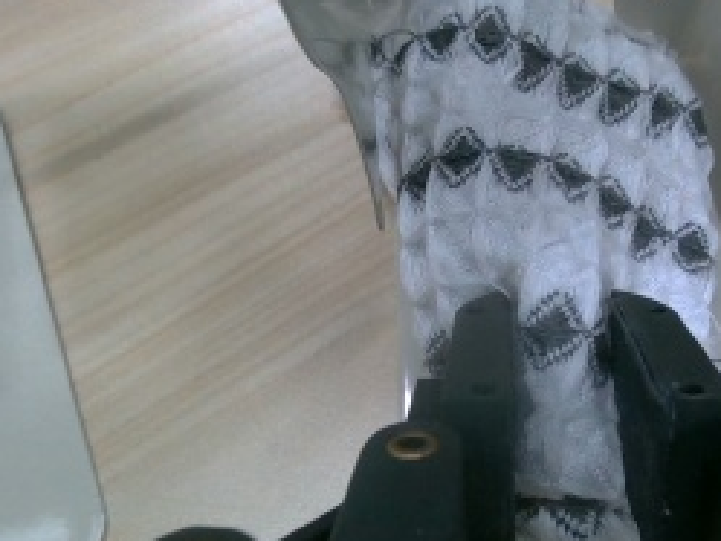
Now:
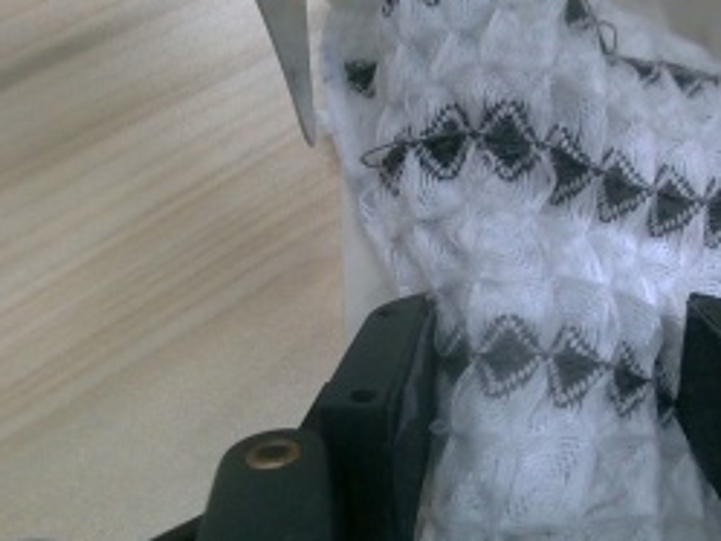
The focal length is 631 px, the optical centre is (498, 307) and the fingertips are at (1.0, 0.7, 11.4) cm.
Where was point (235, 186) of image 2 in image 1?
[309, 247]
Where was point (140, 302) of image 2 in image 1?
[230, 352]
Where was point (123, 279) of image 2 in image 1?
[215, 330]
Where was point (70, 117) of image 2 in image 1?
[164, 180]
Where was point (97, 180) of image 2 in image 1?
[189, 240]
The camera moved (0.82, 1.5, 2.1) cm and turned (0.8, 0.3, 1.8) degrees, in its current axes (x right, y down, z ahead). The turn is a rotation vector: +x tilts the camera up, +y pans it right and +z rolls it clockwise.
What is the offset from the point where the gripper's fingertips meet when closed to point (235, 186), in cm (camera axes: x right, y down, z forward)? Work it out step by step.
In image 1: (309, 247)
Lens distortion: small
With the camera's turn undone = (309, 247) rotated by (-0.8, -0.3, -1.8) degrees = (304, 262)
Shift in y = 262 - 186 = 76 px
Pixels from centre = 262 - 307 = -45 px
Depth = (focal length * move down - pixels from centre * move ahead) / shift = (631 * 1.5 - (-45) * 2.1) / 76 = (946.5 - (-94.5)) / 76 = 1041 / 76 = 13.7 cm
Right of the camera = (x - centre x) * depth / focal length = (235 - 498) * 13.7 / 631 = -5.7 cm
Down from the camera = (y - centre y) * depth / focal length = (186 - 307) * 13.7 / 631 = -2.6 cm
Offset = (right, down, depth) - fingertips = (-5.7, -2.6, 13.7) - (1.0, 0.7, 11.4) = (-6.7, -3.3, 2.3) cm
Between the fingers? no
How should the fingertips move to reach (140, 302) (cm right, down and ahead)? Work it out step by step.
In image 1: (230, 352)
Lens distortion: small
With the camera's turn undone = (230, 352) rotated by (-0.8, -0.3, -1.8) degrees = (227, 369)
Shift in x = 227 - 140 = 87 px
Pixels from centre = 227 - 498 = -271 px
Depth = (focal length * move right - pixels from centre * move ahead) / shift = (631 * 0.82 - (-271) * 2.1) / 87 = (517.42 - (-569.1)) / 87 = 1086.52 / 87 = 12.5 cm
Right of the camera = (x - centre x) * depth / focal length = (140 - 498) * 12.5 / 631 = -7.1 cm
Down from the camera = (y - centre y) * depth / focal length = (302 - 307) * 12.5 / 631 = -0.1 cm
Offset = (right, down, depth) - fingertips = (-7.1, -0.1, 12.5) - (1.0, 0.7, 11.4) = (-8.1, -0.8, 1.1) cm
Between the fingers? no
